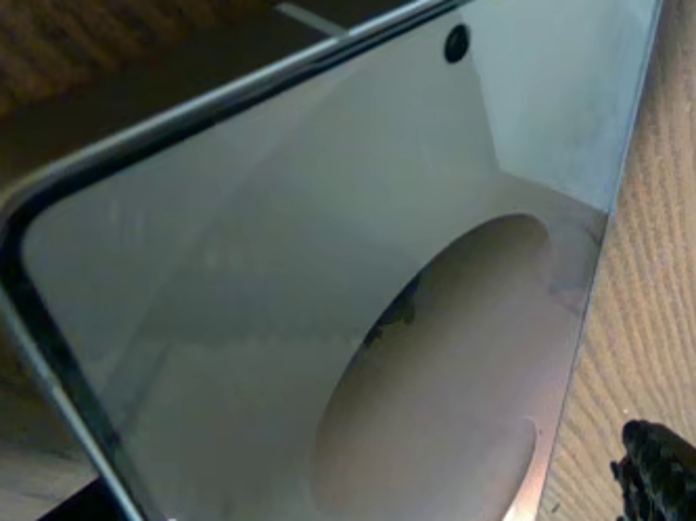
| in-plane offset from the tool axis to the phone | 1.2 cm to the left, then 4.4 cm up |
